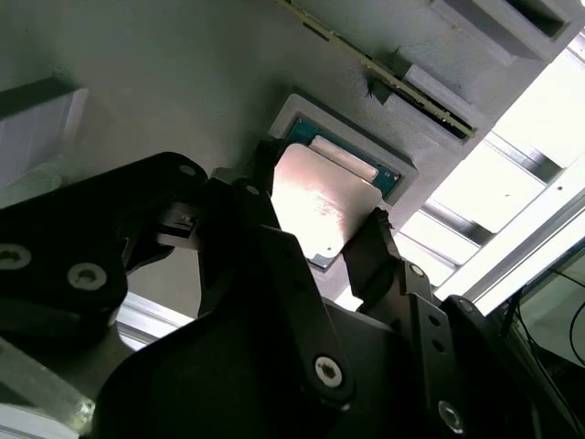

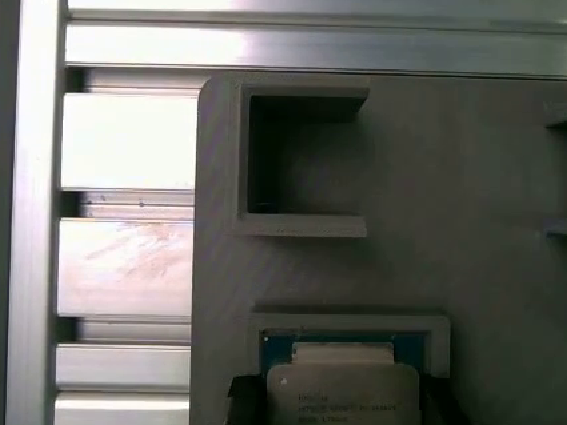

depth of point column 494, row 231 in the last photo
around 6.4 in

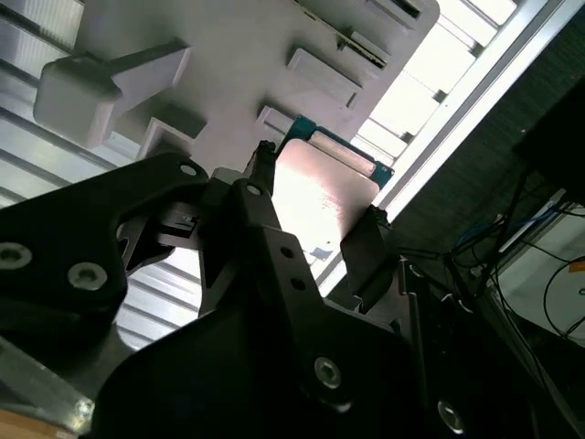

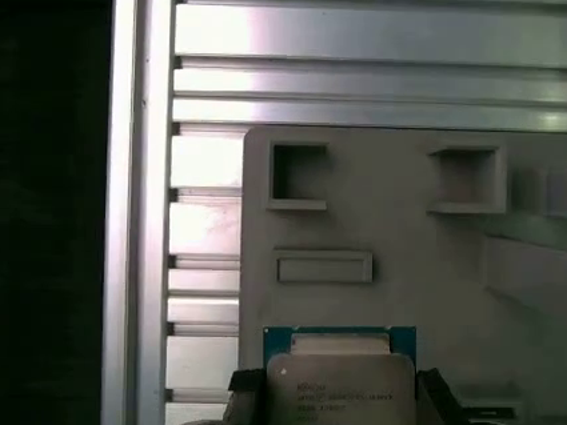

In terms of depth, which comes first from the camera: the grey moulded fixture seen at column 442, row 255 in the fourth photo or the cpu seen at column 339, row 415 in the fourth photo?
the cpu

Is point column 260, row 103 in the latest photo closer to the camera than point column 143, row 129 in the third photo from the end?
no

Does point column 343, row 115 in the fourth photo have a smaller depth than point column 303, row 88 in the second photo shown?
no

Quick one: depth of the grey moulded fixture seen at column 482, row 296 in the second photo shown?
around 6.4 in

